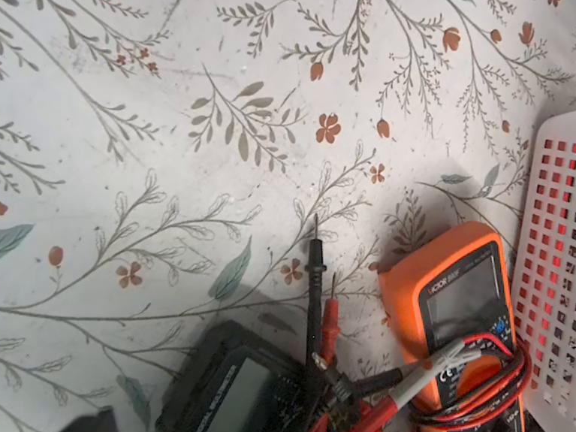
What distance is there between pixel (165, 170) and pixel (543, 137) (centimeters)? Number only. 26.2
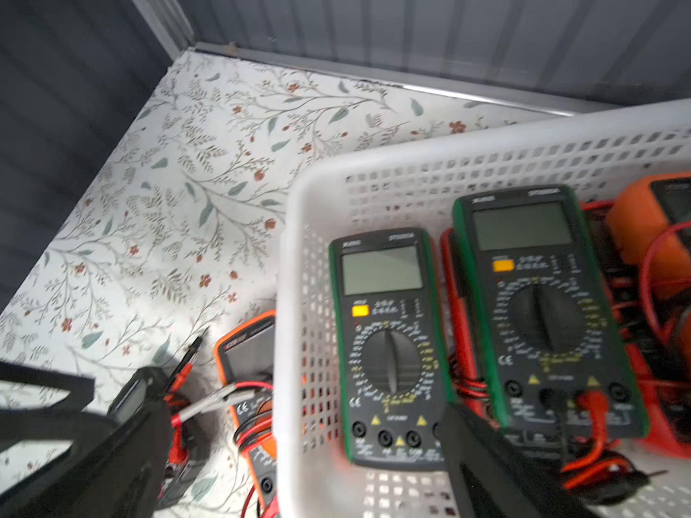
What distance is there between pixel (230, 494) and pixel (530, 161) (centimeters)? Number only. 39.3
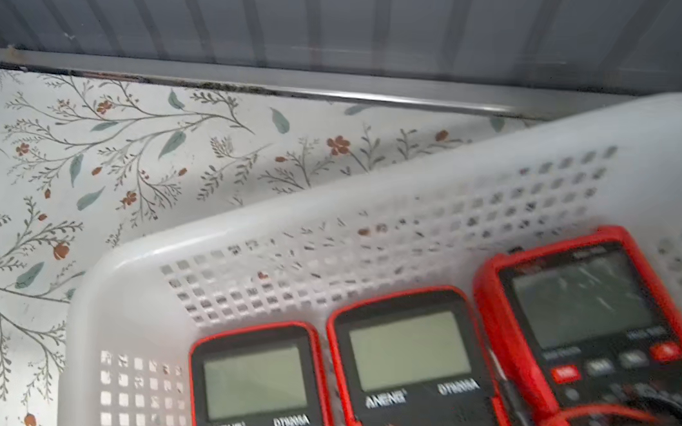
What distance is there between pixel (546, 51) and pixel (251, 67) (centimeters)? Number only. 25.3
